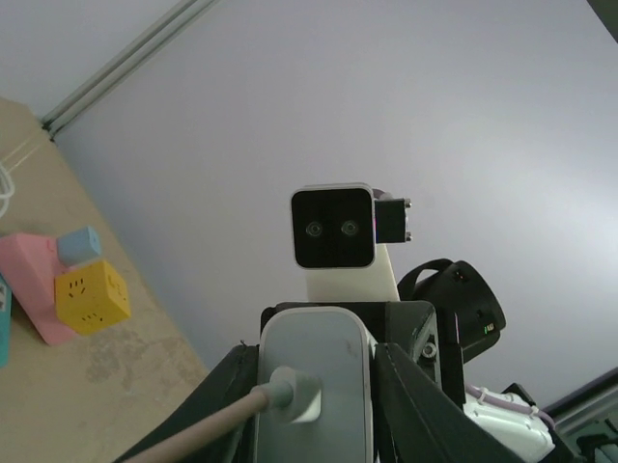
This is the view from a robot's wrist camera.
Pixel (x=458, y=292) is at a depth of 25.1cm.
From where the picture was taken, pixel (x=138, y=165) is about 75.4cm away.
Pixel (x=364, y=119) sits 71.2cm from the camera.
